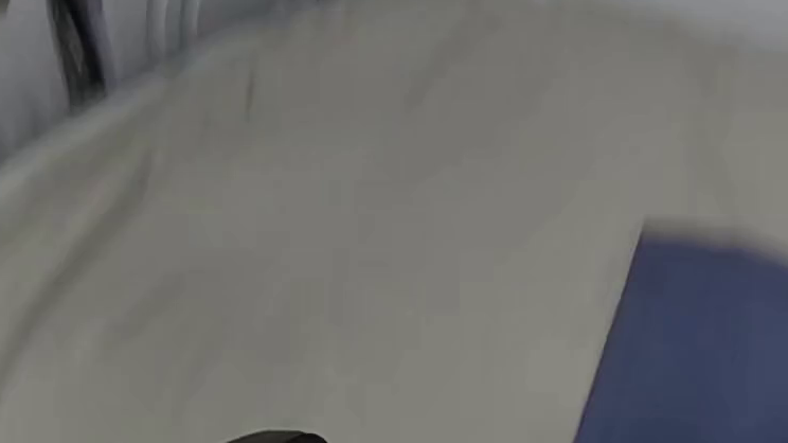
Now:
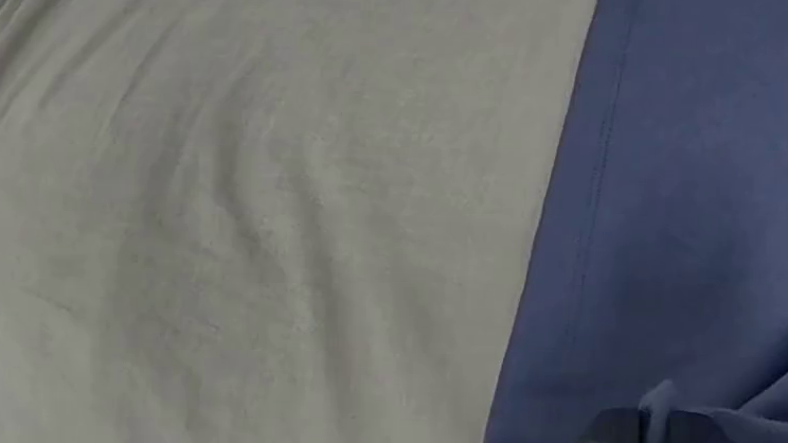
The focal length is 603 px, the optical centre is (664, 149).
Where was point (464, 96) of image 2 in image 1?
out of view
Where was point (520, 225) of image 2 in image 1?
out of view
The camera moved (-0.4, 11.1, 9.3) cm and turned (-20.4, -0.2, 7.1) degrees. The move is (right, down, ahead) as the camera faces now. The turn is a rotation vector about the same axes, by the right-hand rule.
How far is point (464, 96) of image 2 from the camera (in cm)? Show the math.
Match in image 1: out of view, so can't triangulate
Depth ~ 24.7 cm
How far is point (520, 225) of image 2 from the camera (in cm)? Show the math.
Match in image 1: out of view, so can't triangulate
Depth ~ 20.8 cm
